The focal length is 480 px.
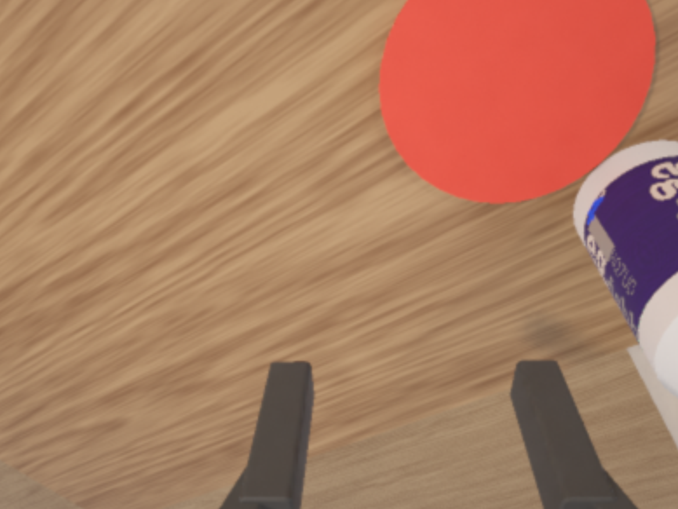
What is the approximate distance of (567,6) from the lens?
0.537 feet

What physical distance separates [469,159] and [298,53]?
0.083 m

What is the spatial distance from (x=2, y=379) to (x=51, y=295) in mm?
96

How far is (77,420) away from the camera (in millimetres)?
353

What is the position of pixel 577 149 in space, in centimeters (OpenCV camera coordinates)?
(10.0, -4.4, 19.4)

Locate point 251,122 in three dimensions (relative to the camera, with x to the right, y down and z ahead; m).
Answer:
(-0.037, -0.057, 0.208)

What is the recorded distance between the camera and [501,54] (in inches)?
6.93

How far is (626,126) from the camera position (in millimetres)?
186

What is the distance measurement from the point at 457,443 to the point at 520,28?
141.6 centimetres

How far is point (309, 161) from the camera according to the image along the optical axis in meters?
0.216

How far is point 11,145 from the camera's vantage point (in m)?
0.229

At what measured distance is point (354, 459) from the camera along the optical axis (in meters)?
1.505

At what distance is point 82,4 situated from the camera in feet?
0.617

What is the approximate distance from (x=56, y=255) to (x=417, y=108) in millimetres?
203
